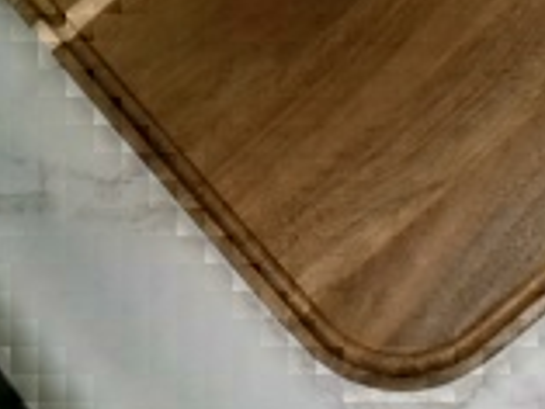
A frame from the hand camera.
Query: Looking at this photo, what's the depth of pixel 400,389? (in inches) Round it. Number only.
Result: 18
Query: Estimate the camera's range to the brown tray at 491,39. (in inches) Round it. Number only.
Result: 17
